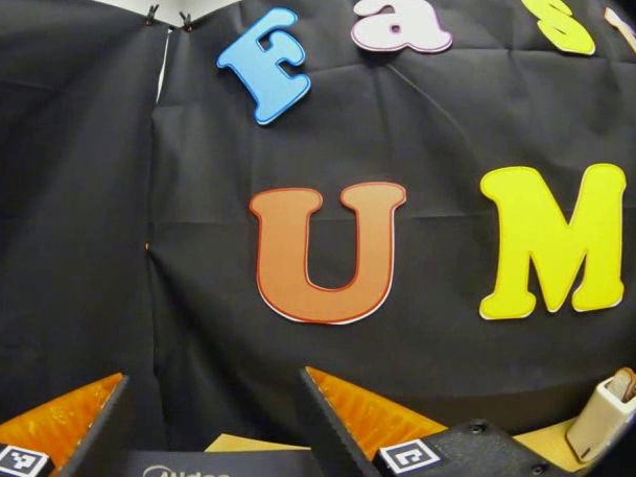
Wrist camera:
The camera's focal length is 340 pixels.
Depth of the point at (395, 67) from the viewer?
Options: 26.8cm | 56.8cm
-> 56.8cm
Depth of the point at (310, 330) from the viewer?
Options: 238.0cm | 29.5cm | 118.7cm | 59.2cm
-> 59.2cm
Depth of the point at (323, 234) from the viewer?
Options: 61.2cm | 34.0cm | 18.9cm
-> 61.2cm
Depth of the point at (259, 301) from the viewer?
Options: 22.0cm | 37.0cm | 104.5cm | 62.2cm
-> 62.2cm
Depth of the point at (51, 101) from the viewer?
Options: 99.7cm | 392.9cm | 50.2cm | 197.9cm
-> 50.2cm
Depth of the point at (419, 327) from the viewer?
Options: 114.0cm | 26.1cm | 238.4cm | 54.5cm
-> 54.5cm
